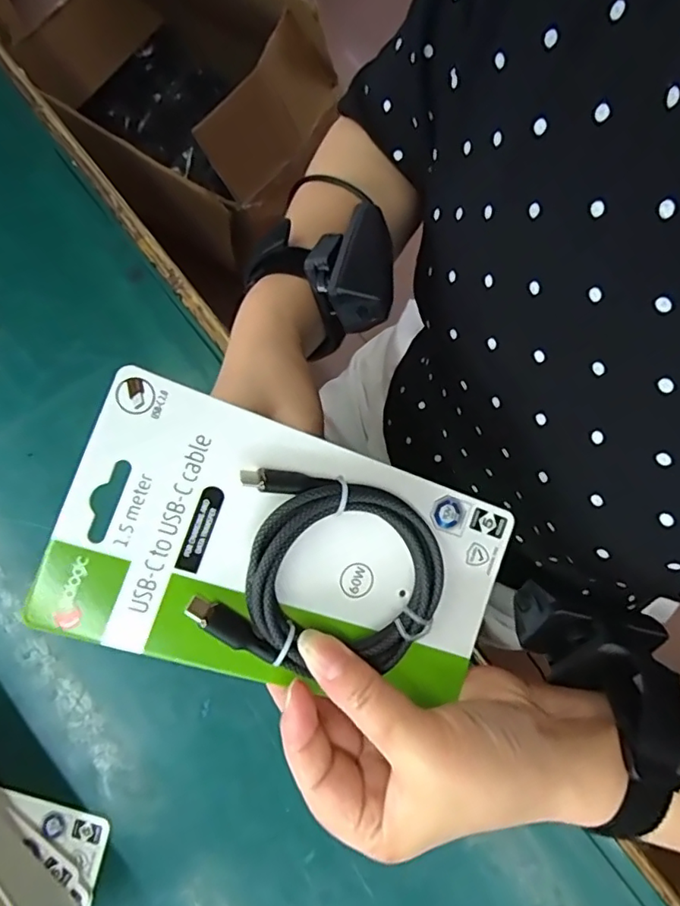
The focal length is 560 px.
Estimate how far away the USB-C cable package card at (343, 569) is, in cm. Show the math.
Endpoints: (67, 492), (474, 647)
Physical size ≈ 17.3 cm
Size in the image = √((474 − 67)² + (647 − 492)²) = 436 px
Distance = focal length × physical size ÷ size in the image = 560 × 17.3 ÷ 436 = 22.2 cm
